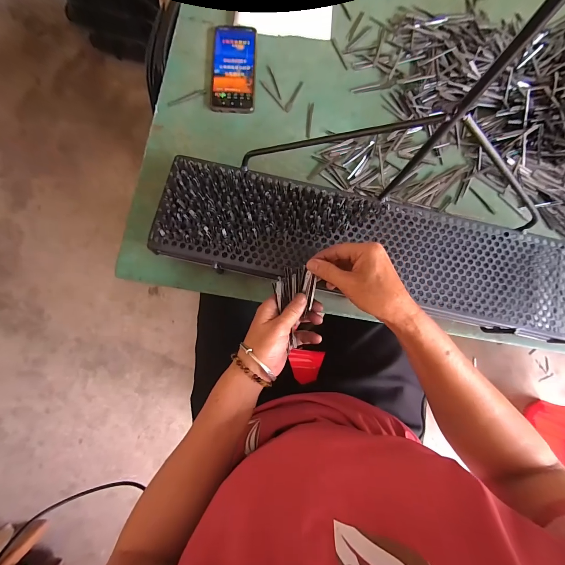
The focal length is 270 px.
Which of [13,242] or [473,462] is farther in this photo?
[13,242]

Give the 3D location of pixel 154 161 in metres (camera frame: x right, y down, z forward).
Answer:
(-0.214, -0.203, 0.457)

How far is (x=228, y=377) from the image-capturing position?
0.306 metres

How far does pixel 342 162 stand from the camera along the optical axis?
472 mm

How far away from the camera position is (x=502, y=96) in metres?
0.487

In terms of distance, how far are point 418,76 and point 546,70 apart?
0.220m

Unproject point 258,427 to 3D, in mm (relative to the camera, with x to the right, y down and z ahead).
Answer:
(-31, 193, 364)

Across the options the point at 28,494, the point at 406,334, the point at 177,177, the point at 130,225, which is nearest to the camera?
the point at 406,334

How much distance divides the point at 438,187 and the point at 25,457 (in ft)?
4.928

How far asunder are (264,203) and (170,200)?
0.411 feet

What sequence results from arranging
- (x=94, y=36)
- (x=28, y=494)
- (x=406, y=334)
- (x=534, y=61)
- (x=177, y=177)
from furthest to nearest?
(x=94, y=36) > (x=28, y=494) > (x=534, y=61) > (x=177, y=177) > (x=406, y=334)

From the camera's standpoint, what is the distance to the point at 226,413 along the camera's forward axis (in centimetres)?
30.1

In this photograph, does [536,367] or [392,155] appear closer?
[392,155]

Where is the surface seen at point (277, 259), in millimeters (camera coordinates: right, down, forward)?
(-7, -32, 378)

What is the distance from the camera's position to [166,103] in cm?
47.5

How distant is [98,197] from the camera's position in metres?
1.100

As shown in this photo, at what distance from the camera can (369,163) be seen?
47.6 centimetres

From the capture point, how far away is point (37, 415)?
101.0 centimetres

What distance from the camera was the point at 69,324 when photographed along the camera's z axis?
3.366ft

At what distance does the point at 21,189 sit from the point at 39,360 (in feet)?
2.106

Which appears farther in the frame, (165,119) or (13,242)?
(13,242)

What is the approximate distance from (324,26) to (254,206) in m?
0.422

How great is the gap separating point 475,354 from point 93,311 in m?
1.453
